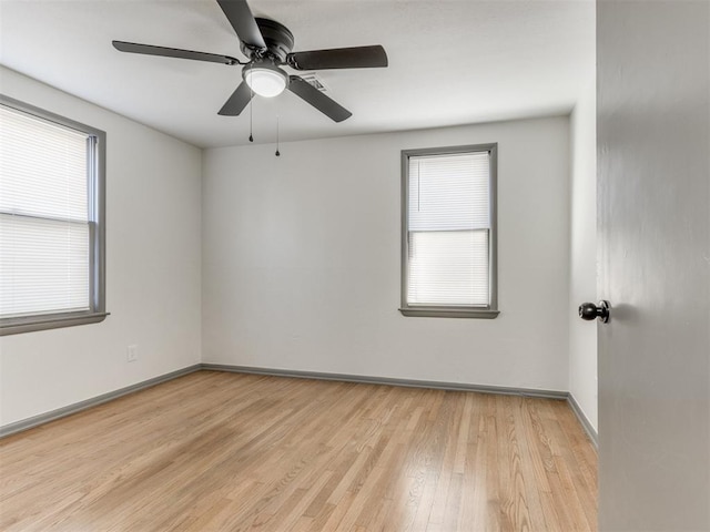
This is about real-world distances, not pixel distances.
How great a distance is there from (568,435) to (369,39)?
2821 mm

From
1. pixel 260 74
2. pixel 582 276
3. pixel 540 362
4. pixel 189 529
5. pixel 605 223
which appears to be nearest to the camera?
pixel 605 223

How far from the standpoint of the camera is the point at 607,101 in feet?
3.44

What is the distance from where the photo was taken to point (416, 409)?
327cm

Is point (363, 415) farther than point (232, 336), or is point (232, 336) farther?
point (232, 336)

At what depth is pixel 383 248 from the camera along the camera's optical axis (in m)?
4.04

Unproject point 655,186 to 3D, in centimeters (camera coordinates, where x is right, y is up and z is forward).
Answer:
(55, 15, 75)

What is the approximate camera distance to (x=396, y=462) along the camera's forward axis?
2.36 metres

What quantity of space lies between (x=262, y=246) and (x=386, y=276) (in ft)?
4.61

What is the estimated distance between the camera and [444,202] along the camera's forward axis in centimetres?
389

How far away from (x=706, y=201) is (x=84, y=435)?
341cm

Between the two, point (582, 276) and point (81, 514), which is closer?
point (81, 514)

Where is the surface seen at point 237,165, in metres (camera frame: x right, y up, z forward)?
(-1.29, 1.10, 4.51)

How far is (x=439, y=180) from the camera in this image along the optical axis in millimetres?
3910

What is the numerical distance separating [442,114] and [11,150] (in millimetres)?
3228

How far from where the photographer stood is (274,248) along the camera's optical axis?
4.38 metres

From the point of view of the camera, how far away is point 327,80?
2.86 m

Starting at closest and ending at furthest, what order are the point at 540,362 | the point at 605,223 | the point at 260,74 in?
the point at 605,223 < the point at 260,74 < the point at 540,362

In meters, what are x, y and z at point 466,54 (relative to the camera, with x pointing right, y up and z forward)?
(0.69, 1.31, 2.53)

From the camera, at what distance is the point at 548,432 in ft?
9.20

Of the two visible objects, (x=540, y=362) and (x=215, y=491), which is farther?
(x=540, y=362)

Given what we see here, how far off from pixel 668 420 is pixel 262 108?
11.1 feet

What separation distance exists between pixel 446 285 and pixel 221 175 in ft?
8.96
